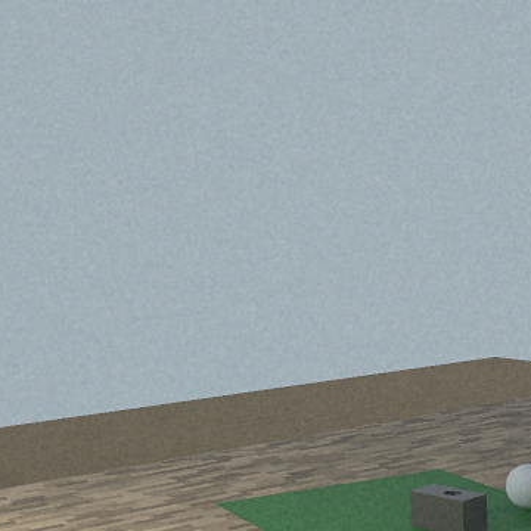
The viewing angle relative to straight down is 87°.
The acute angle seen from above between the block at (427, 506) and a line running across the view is 49°.
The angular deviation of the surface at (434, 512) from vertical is 0°.
